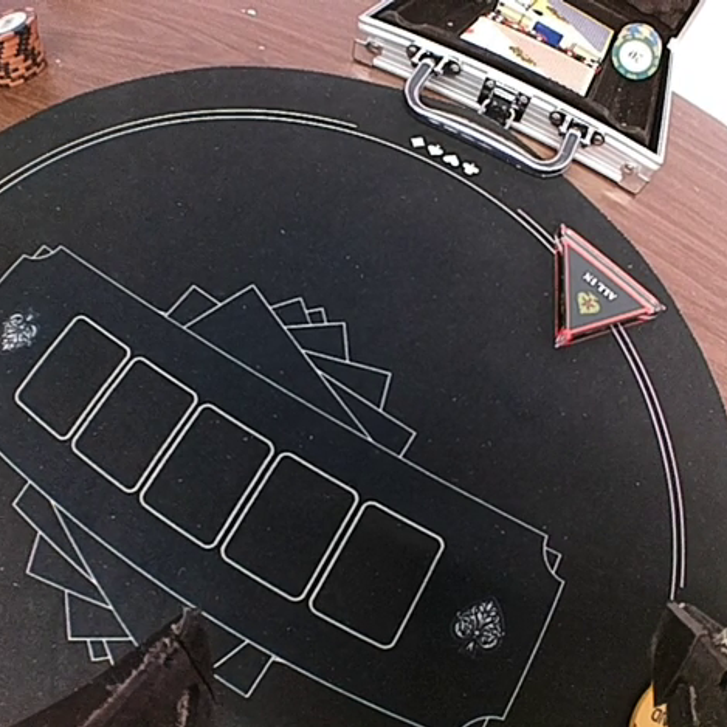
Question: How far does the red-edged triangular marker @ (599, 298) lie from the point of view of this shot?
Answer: approximately 24.7 cm

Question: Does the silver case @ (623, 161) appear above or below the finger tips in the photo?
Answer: above

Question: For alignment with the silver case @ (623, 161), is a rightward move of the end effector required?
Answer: yes

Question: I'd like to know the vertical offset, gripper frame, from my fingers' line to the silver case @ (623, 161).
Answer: up by 8.6 cm

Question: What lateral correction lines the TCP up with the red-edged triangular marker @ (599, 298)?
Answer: right by 8.1 cm

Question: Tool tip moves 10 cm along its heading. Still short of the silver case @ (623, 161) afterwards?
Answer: yes

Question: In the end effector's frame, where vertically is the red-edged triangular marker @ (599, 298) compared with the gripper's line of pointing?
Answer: up by 1.9 cm

